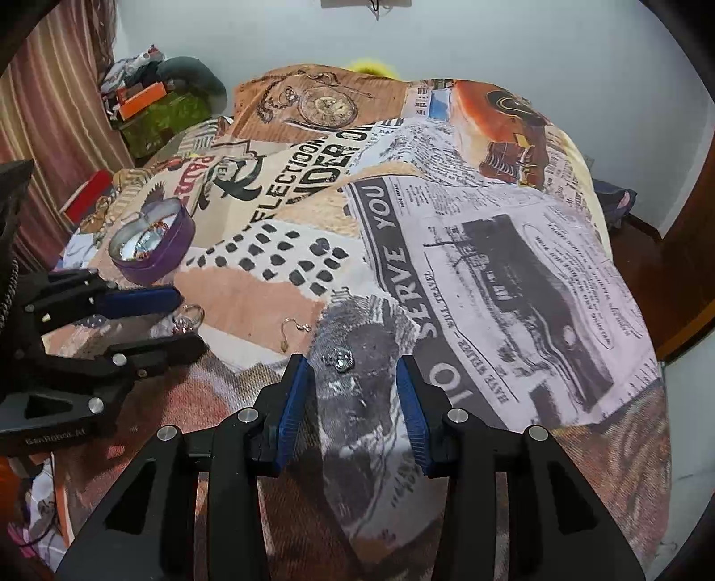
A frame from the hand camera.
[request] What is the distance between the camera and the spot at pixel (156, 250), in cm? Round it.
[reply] 20cm
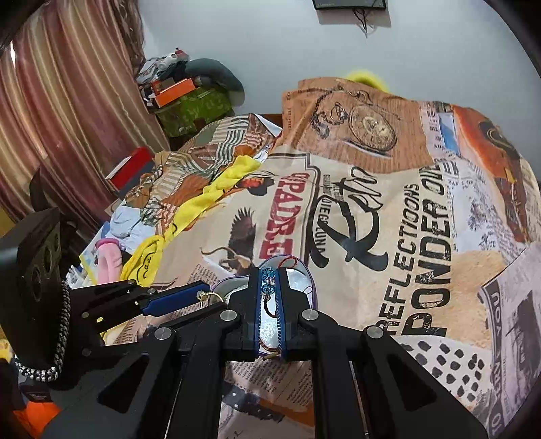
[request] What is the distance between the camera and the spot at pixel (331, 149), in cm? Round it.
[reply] 41cm
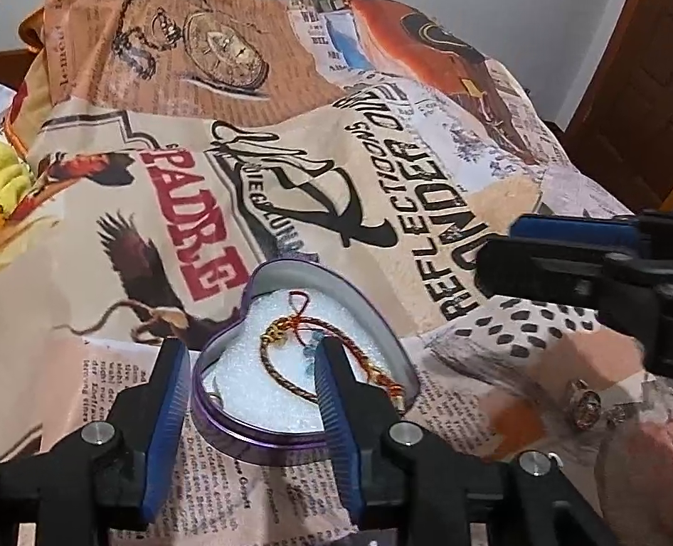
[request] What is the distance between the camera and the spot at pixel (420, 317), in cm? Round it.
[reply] 27cm
